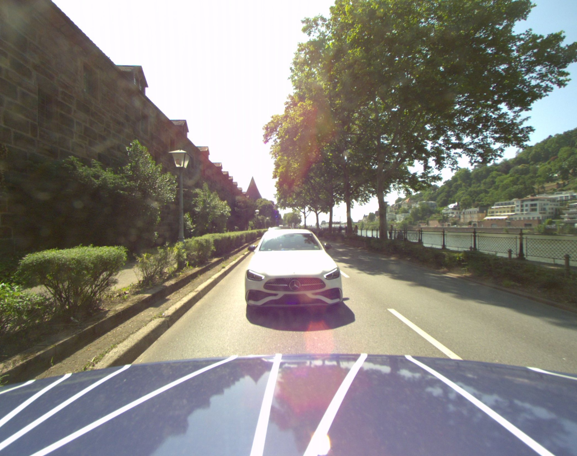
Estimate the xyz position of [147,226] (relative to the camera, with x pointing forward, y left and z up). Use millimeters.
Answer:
(11360, 6500, 72)

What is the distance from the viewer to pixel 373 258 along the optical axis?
13.3m

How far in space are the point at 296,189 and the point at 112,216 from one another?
4689 cm

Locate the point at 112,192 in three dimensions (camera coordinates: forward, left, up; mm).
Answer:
(9246, 6657, 1336)

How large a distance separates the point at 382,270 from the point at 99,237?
1014cm

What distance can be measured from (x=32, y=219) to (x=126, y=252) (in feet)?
12.9

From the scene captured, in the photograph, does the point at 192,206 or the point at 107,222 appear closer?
the point at 107,222

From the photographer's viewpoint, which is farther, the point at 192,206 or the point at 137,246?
the point at 192,206

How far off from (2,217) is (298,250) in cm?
838

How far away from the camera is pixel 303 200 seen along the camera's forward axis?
191ft

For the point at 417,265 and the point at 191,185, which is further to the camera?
the point at 191,185

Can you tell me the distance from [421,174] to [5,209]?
29.9 meters

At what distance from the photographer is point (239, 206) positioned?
41725mm

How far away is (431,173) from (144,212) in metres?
26.3

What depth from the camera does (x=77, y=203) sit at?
25.9 feet

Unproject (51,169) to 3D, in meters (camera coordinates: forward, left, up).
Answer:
(7.56, 7.38, 1.83)

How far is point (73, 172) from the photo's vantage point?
25.2 feet

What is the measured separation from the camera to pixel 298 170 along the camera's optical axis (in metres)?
40.7

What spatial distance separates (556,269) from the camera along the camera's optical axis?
30.7 feet

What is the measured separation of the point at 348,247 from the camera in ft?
64.5

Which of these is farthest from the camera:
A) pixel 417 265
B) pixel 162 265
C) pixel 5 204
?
pixel 417 265

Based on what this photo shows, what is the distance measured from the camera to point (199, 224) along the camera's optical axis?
20417 mm

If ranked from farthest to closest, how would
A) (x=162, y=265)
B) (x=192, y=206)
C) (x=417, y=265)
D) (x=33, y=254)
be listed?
(x=192, y=206), (x=417, y=265), (x=33, y=254), (x=162, y=265)
